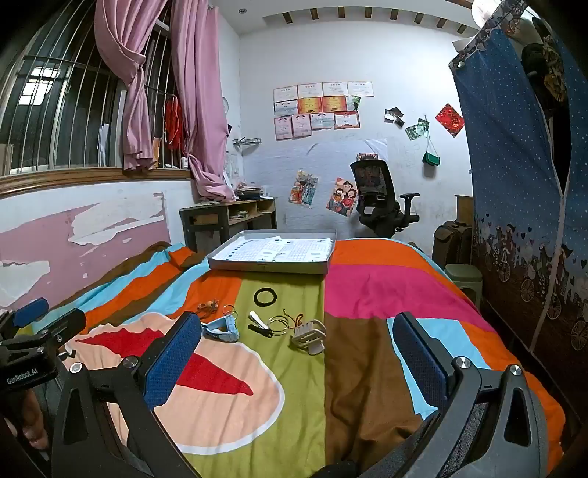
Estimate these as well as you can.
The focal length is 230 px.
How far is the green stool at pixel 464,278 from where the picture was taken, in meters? 0.983
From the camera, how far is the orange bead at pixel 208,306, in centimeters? 49.2
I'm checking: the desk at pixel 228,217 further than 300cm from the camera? no
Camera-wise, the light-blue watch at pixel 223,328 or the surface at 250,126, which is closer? light-blue watch at pixel 223,328
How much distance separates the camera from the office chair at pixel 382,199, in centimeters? 176.2
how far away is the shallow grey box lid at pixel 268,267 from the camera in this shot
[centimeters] 56.6
